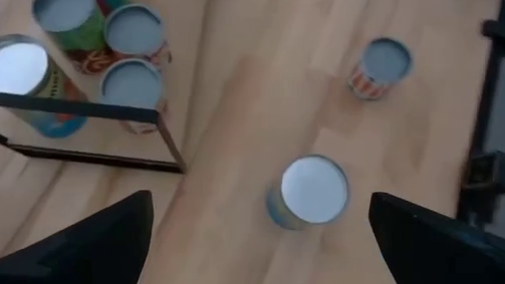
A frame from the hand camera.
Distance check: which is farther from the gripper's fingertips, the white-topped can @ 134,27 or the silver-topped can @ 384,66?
silver-topped can
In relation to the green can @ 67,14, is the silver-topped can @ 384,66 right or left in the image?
right
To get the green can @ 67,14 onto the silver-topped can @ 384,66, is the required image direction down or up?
down
